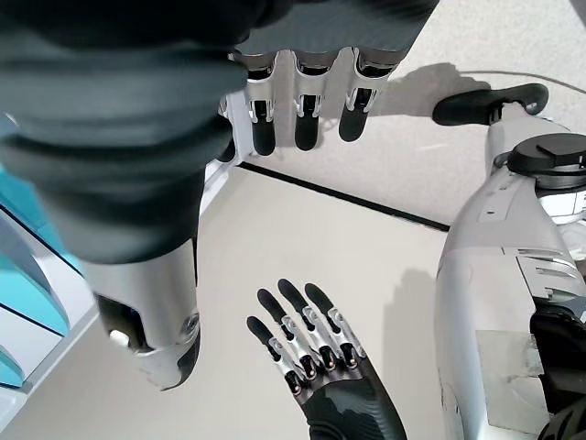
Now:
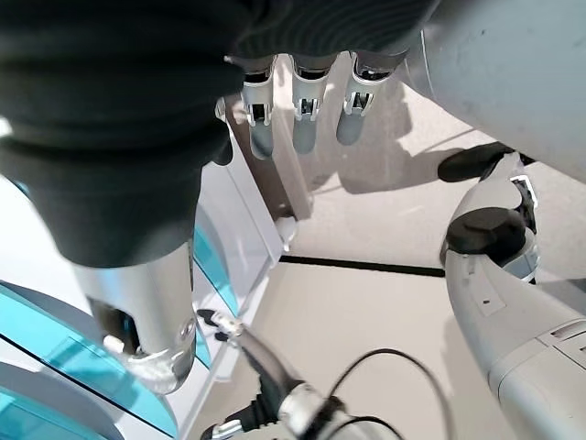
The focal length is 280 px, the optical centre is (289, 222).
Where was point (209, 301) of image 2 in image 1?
hidden
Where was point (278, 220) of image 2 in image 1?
hidden
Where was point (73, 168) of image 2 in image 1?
on the gripper
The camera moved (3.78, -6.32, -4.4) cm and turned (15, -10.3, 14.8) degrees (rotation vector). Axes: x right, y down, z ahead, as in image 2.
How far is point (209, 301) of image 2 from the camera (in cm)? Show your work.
Match in image 1: hidden, so can't triangulate
Depth by eye ~ 61.3 cm
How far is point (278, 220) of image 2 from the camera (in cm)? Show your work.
Match in image 1: hidden, so can't triangulate
Depth by eye ~ 93.0 cm
